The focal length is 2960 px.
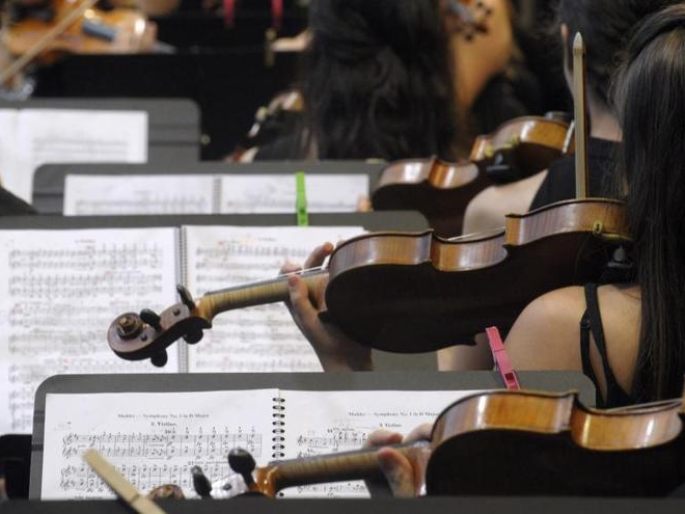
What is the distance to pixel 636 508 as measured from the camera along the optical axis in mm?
2326

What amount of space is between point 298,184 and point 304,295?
1.55 meters

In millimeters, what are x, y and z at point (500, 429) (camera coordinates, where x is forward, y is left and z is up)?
(2822, -151, -164)

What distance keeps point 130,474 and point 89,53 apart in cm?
551

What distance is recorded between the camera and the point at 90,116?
24.0ft

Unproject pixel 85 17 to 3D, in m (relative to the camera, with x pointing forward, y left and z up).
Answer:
(10.56, 0.92, 0.86)

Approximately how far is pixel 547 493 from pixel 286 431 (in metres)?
0.62

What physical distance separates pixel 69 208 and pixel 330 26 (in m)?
1.15

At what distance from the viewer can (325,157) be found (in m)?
6.85

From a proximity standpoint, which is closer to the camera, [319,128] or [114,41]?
[319,128]

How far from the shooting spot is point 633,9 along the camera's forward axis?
467 centimetres

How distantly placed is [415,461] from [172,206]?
2.97 m

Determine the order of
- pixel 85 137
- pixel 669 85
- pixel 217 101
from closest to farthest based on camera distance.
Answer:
pixel 669 85
pixel 85 137
pixel 217 101

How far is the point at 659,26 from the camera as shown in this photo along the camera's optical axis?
364 cm

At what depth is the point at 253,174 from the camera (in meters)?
5.90

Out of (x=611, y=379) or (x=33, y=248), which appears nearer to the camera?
(x=611, y=379)

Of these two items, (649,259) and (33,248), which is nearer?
(649,259)

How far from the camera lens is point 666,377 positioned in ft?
11.5

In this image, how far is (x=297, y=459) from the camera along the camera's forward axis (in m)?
3.14

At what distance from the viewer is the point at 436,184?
5.87 m

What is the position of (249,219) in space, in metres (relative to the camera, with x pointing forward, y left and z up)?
(4.86, 0.15, 0.06)

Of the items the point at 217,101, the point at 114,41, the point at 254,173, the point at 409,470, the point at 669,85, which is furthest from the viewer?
the point at 114,41

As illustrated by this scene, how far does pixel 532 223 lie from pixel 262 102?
193 inches
